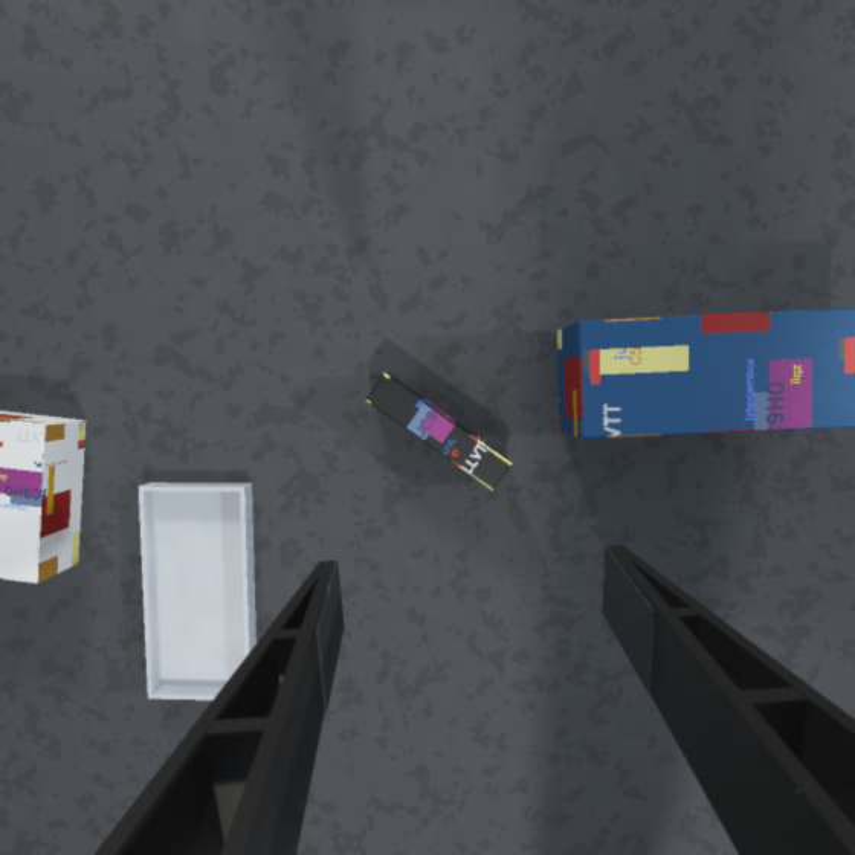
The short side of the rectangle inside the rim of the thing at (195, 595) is 0.048 metres.
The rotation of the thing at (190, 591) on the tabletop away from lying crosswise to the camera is 90 deg.
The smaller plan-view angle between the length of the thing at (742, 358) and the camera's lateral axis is 3 deg.
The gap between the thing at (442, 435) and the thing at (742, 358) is 0.029 metres.
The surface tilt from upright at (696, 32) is 90 deg.
